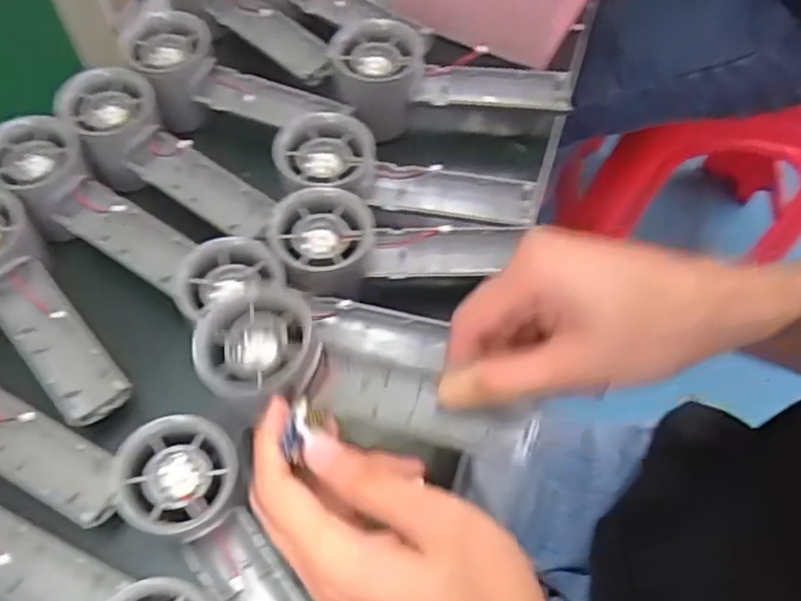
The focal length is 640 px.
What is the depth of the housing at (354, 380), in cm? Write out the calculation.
Endpoints: (192, 353), (537, 422)
Actual size ~ 16.4 cm
Apparent size = sqrt((537 - 192)**2 + (422 - 353)**2) = 352 px
Depth = focal length * actual size / apparent size = 640 * 16.4 / 352 = 29.8 cm
